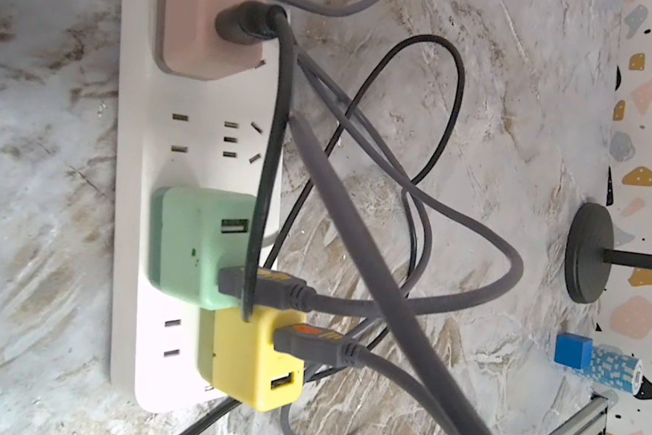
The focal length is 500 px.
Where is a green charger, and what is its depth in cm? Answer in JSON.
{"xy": [197, 218], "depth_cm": 18.3}
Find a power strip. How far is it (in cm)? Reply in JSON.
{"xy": [192, 129], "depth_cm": 22.1}
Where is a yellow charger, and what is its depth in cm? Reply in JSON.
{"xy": [257, 374], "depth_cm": 20.1}
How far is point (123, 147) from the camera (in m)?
0.216
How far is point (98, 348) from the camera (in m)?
0.230
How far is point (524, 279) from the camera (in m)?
0.524
